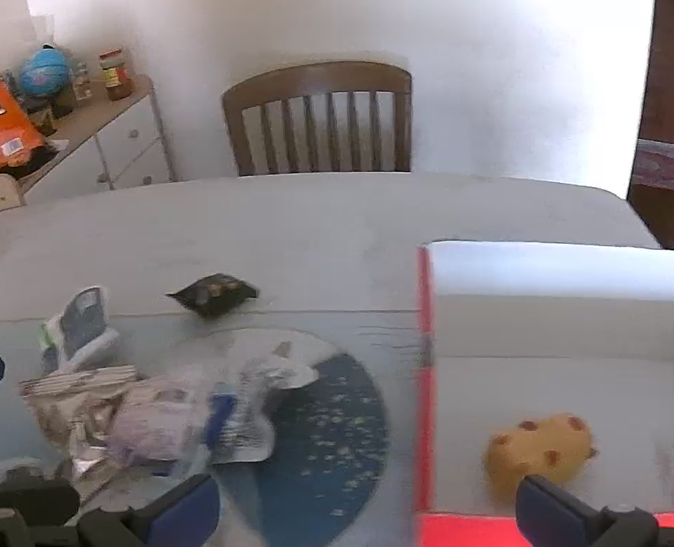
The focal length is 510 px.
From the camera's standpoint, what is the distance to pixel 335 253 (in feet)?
1.68

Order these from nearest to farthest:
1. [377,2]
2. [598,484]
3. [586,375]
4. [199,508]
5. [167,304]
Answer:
[199,508] < [598,484] < [586,375] < [167,304] < [377,2]

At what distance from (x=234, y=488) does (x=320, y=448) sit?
0.224 feet

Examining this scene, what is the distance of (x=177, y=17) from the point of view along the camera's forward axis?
1039 millimetres

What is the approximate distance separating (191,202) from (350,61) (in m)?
0.66

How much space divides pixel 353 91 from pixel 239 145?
30.2 centimetres

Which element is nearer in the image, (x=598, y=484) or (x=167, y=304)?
(x=598, y=484)

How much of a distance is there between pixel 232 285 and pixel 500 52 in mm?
917

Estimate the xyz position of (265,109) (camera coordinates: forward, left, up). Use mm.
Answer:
(1140, 176, 401)

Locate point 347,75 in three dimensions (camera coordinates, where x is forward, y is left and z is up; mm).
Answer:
(1072, -16, 461)

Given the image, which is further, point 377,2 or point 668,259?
point 377,2

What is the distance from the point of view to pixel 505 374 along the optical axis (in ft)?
1.17

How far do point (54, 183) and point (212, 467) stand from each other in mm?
784

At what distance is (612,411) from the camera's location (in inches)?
11.97

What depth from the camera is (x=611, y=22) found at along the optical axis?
929 millimetres

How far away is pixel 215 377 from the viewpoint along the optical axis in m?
0.37

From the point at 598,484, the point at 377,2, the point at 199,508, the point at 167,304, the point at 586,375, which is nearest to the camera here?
the point at 199,508

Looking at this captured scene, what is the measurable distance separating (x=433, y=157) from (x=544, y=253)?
96.0 cm

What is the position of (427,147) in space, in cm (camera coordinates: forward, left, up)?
(120.5, -22.2, 32.6)

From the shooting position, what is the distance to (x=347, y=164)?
125.9 centimetres

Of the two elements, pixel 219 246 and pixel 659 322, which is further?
pixel 219 246

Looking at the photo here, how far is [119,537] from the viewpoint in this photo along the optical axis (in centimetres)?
6.9

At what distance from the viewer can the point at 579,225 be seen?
50.4cm
